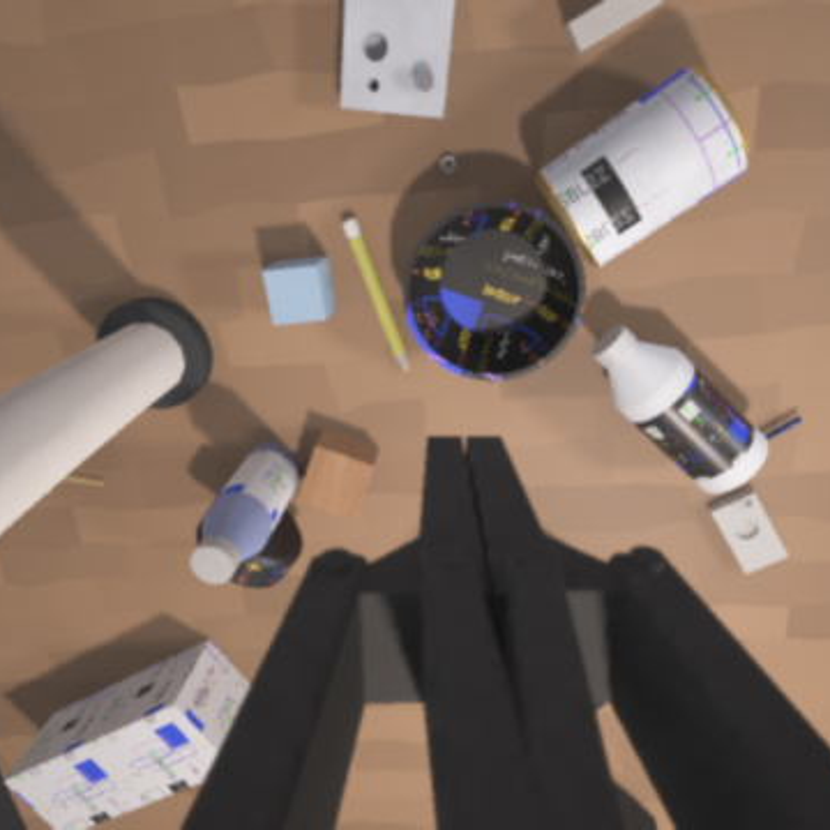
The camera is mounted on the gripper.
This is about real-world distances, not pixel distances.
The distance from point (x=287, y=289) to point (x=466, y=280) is 5.2 in.
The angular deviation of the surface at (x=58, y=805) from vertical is 90 deg.
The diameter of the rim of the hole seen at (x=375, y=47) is 0.7 in.
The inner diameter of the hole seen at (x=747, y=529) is 0.7 in.
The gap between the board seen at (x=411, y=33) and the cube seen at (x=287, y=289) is 4.1 in.
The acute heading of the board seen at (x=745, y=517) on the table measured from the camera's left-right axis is 57 deg.
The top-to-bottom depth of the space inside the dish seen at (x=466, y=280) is 1.6 in.
